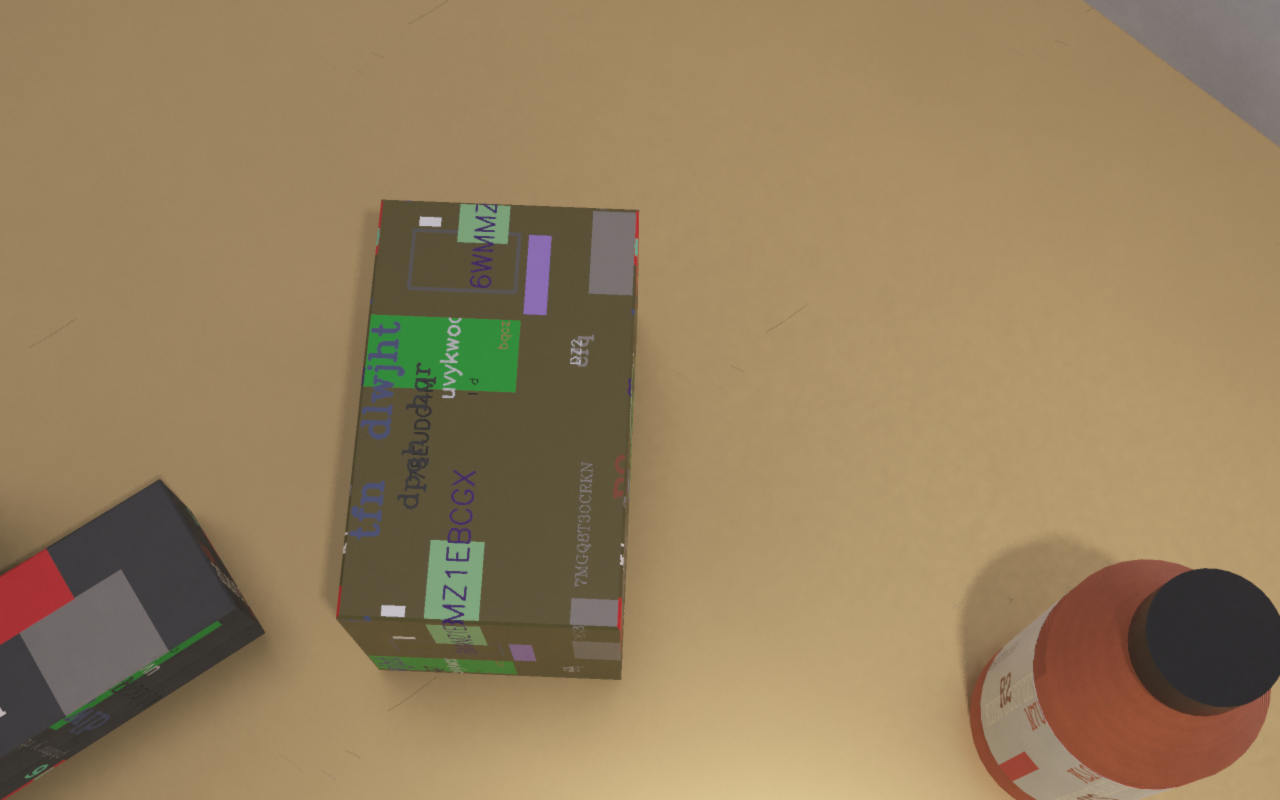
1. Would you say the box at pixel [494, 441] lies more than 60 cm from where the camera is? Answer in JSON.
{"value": false}
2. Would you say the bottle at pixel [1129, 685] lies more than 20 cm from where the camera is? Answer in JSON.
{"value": true}
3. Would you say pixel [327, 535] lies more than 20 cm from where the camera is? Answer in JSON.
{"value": true}
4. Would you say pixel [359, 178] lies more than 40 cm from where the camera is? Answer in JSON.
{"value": true}
